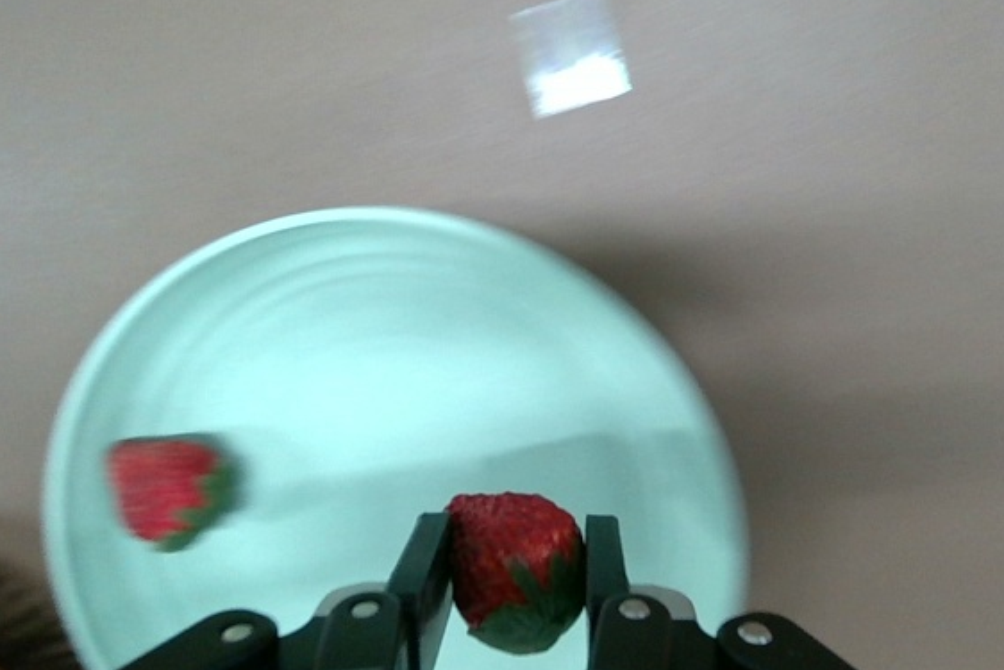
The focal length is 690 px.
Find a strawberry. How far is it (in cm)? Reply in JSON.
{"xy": [511, 569], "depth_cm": 14.2}
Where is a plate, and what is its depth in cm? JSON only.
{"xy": [393, 340], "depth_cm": 20.7}
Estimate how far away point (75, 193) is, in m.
0.211
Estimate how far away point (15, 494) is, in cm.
23.0
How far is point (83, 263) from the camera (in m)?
0.215
